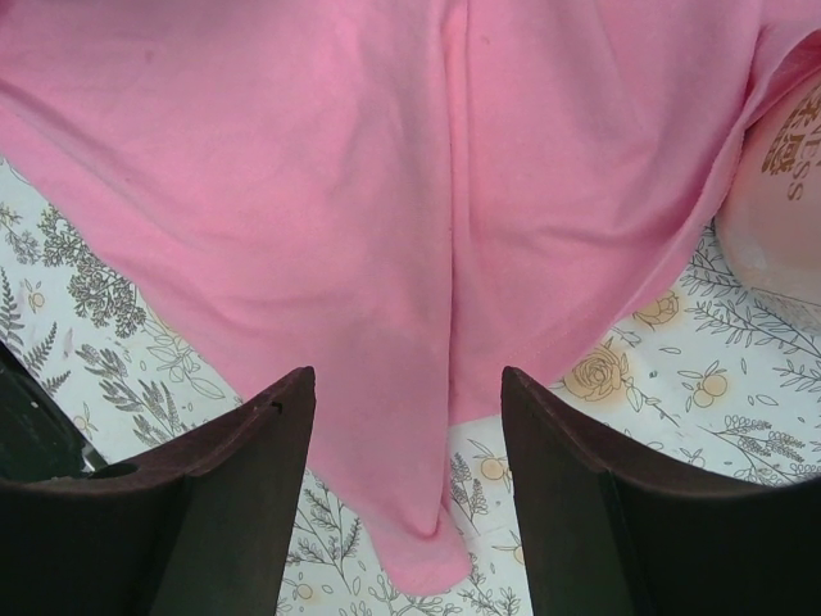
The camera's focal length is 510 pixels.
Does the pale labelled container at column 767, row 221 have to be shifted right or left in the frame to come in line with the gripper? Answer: Left
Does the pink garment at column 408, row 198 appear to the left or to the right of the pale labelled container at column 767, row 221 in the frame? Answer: Left
